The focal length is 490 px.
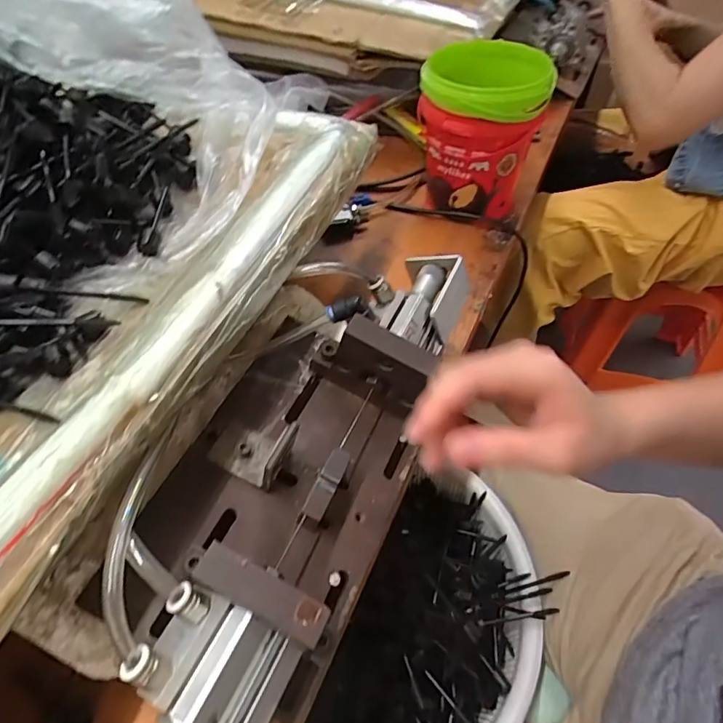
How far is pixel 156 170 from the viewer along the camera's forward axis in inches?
15.34

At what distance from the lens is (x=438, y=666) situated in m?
0.453

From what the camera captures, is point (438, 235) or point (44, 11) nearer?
point (44, 11)

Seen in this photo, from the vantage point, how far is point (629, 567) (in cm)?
45.5

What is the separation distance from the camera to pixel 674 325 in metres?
1.424

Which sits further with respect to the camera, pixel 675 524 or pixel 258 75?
pixel 258 75

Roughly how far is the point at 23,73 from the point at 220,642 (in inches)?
15.07

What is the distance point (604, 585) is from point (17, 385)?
502mm

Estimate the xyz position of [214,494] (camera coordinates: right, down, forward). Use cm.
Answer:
(-9.9, 9.0, 32.9)

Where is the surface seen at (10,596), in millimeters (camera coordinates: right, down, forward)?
(-154, 103, 214)

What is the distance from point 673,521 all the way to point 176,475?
0.459m

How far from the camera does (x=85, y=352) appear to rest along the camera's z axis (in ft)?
0.999

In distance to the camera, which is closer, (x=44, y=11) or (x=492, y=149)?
(x=44, y=11)

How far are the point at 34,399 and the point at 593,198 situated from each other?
30.45 inches

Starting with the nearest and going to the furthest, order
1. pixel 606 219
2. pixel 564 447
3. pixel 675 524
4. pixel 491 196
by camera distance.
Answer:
pixel 564 447 < pixel 675 524 < pixel 491 196 < pixel 606 219

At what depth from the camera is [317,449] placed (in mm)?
362

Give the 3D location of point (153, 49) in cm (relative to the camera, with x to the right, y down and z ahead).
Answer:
(-15.8, -23.6, 36.8)

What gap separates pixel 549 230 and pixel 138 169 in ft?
1.837

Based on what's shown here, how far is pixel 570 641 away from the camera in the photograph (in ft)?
1.458

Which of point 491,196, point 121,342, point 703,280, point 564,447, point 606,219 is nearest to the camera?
point 564,447

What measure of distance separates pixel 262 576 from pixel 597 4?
1.063m

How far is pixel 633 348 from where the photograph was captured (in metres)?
1.504

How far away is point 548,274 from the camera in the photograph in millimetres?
772
